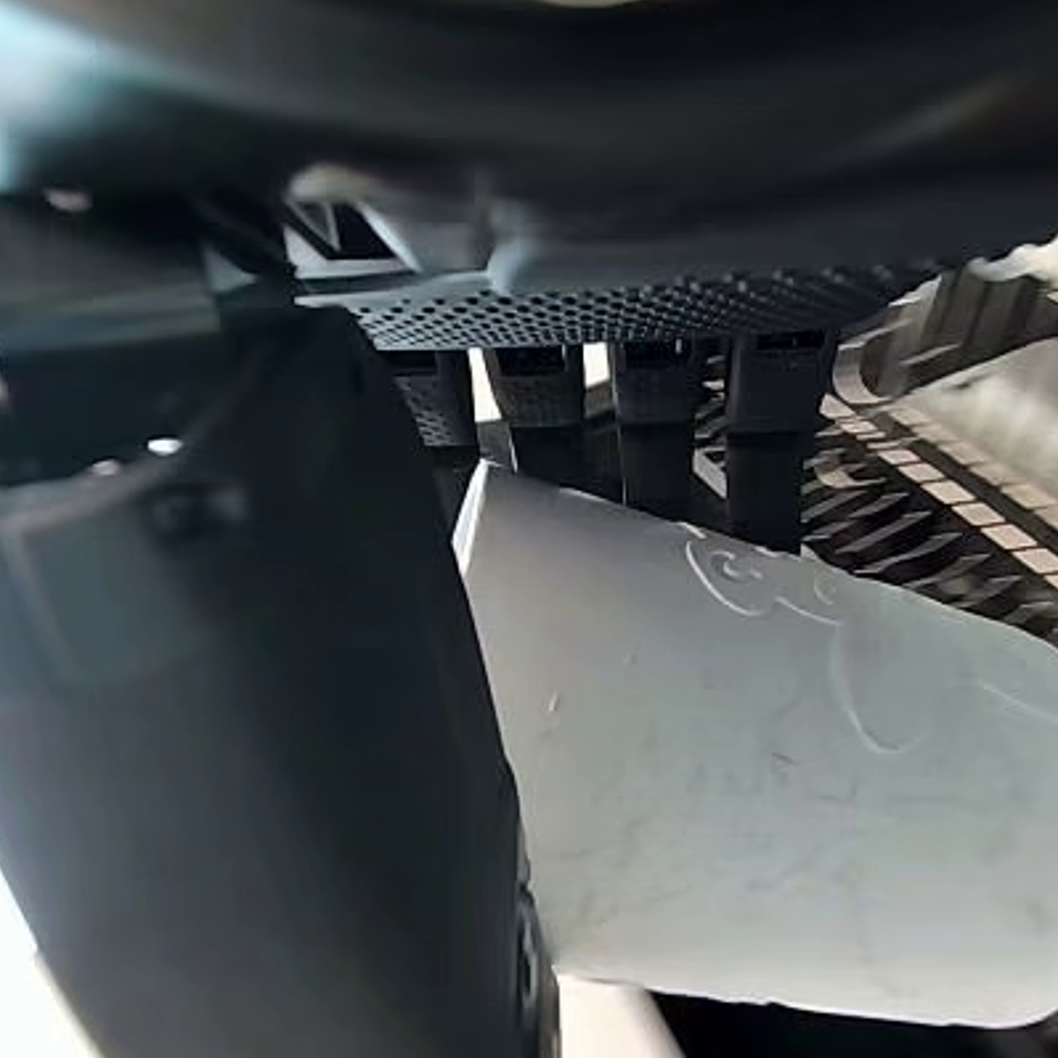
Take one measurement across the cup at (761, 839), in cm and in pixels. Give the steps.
Actual size ≈ 5.8 cm
Edge pixels: (718, 997), (837, 570)
Size in the image = sqrt((837 - 718)^2 + (997 - 570)^2) = 443 px
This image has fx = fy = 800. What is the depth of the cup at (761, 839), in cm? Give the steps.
Distance from the camera = focal length * actual size / size in the image = 800 * 5.8 / 443 = 10.5 cm
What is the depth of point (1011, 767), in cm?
10.9
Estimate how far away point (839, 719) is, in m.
0.104
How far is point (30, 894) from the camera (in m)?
0.048
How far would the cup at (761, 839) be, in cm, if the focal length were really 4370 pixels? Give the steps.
Distance from the camera = focal length * actual size / size in the image = 4370 * 5.8 / 443 = 57.2 cm
